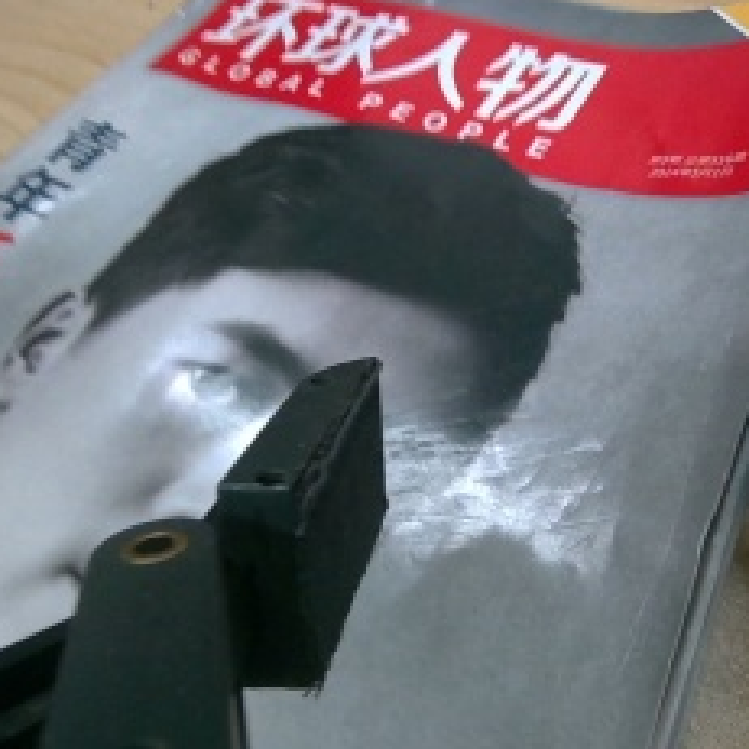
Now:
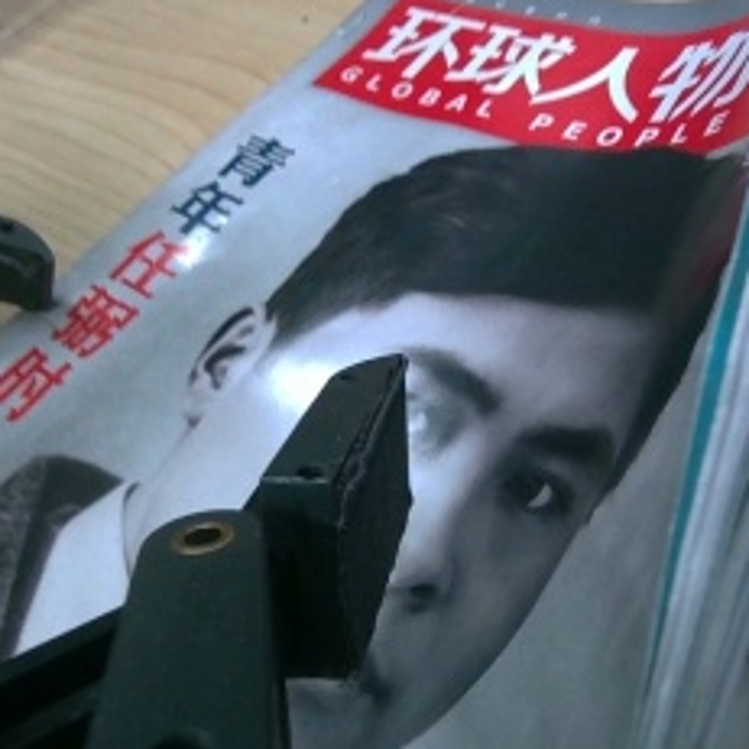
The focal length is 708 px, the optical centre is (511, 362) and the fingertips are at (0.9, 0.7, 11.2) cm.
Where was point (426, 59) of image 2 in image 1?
[264, 41]
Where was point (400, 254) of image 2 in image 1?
[223, 231]
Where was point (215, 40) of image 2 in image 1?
[56, 27]
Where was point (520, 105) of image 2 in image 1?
[351, 84]
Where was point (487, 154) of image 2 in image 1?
[316, 132]
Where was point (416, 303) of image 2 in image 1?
[235, 279]
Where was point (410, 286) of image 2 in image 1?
[230, 263]
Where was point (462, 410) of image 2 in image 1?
[273, 382]
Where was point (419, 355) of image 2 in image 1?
[233, 329]
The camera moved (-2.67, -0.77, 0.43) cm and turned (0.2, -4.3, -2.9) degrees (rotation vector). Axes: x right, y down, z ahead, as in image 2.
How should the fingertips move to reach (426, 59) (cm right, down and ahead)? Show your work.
In image 1: (264, 41)
Lens distortion: small
Without the rotation = (264, 41) rotated by (-0.2, 4.3, 2.9) degrees = (338, 41)
Parallax in x = 338 - 426 = -88 px
Pixels from centre = 338 - 511 = -173 px
Depth = (focal length * move right - pixels from centre * move ahead) / parallax = (708 * (-2.67) - (-173) * 0.43) / (-88) = (-1890.36 - (-74.39)) / (-88) = -1815.97 / (-88) = 20.6 cm
Right of the camera = (x - centre x) * depth / focal length = (426 - 511) * 20.6 / 708 = -2.5 cm
Down from the camera = (y - centre y) * depth / focal length = (59 - 362) * 20.6 / 708 = -8.8 cm
Offset = (right, down, depth) - fingertips = (-2.5, -8.8, 20.6) - (0.9, 0.7, 11.2) = (-3.4, -9.5, 9.4) cm
Is that point where the fingertips would close? no
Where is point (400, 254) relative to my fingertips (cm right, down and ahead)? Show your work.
In image 1: (223, 231)
Lens distortion: small
Without the rotation = (223, 231) rotated by (-0.2, 4.3, 2.9) degrees = (290, 224)
Parallax in x = 290 - 400 = -110 px
Pixels from centre = 290 - 511 = -221 px
Depth = (focal length * move right - pixels from centre * move ahead) / parallax = (708 * (-2.67) - (-221) * 0.43) / (-110) = (-1890.36 - (-95.03)) / (-110) = -1795.33 / (-110) = 16.3 cm
Right of the camera = (x - centre x) * depth / focal length = (400 - 511) * 16.3 / 708 = -2.6 cm
Down from the camera = (y - centre y) * depth / focal length = (254 - 362) * 16.3 / 708 = -2.5 cm
Offset = (right, down, depth) - fingertips = (-2.6, -2.5, 16.3) - (0.9, 0.7, 11.2) = (-3.5, -3.2, 5.1) cm
Is that point where the fingertips would close? no
